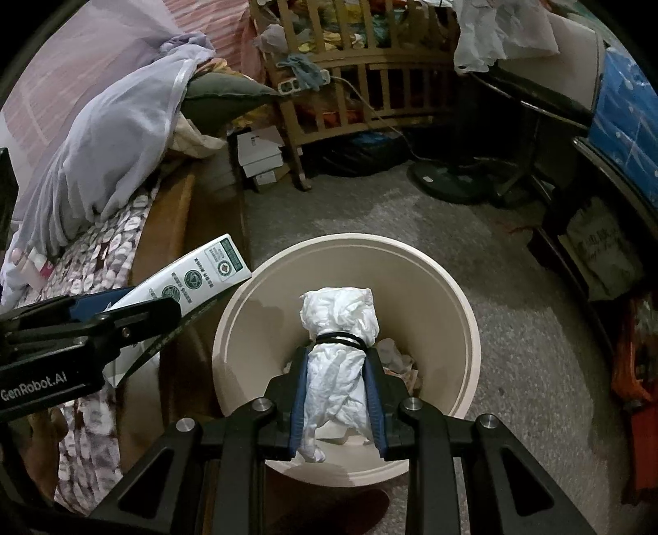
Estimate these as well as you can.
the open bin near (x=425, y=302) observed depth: 28.7 cm
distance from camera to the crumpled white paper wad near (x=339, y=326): 11.2 cm
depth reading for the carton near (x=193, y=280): 13.5 cm
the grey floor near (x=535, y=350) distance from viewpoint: 49.6 cm
